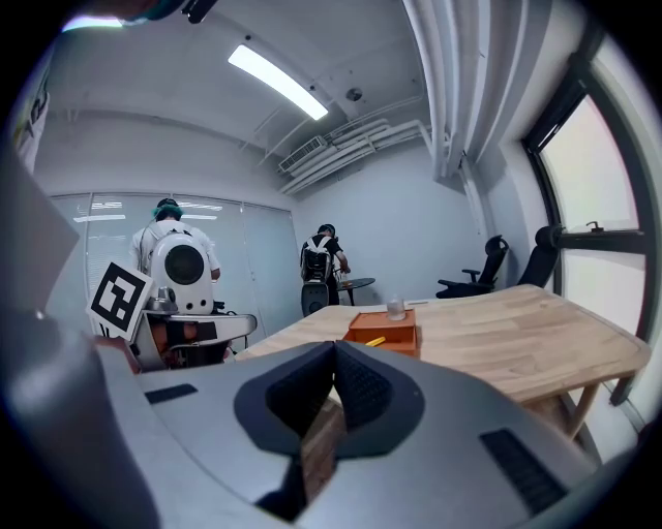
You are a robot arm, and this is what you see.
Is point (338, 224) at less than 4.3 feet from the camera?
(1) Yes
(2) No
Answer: (2) No
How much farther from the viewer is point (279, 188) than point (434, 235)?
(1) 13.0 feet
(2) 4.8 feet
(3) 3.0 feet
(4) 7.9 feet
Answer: (3) 3.0 feet
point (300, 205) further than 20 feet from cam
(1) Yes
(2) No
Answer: (2) No
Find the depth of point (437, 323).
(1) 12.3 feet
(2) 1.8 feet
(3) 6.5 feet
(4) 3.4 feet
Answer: (2) 1.8 feet
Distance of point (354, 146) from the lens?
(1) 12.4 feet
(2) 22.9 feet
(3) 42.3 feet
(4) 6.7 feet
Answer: (4) 6.7 feet
